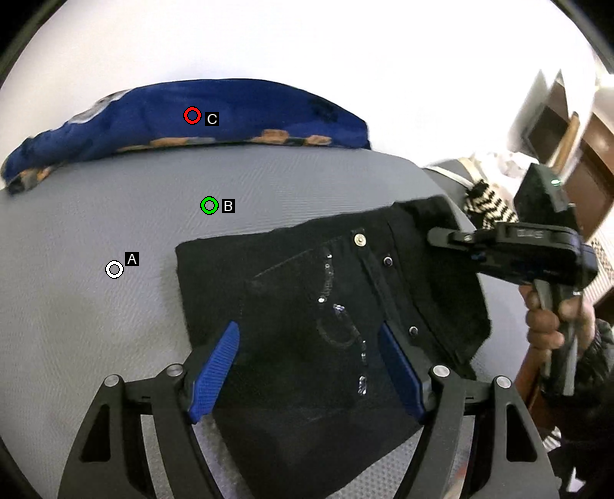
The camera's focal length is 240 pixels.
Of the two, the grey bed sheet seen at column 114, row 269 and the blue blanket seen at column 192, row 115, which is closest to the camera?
Between the blue blanket seen at column 192, row 115 and the grey bed sheet seen at column 114, row 269, the nearer to the camera turns out to be the grey bed sheet.
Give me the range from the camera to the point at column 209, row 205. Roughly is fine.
Seen from the camera, the point at column 209, row 205 lies at a depth of 270 mm.
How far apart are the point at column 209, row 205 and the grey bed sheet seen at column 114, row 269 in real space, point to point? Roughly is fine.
The vector from the point at column 209, row 205 to the grey bed sheet seen at column 114, row 269 has a length of 138 mm.
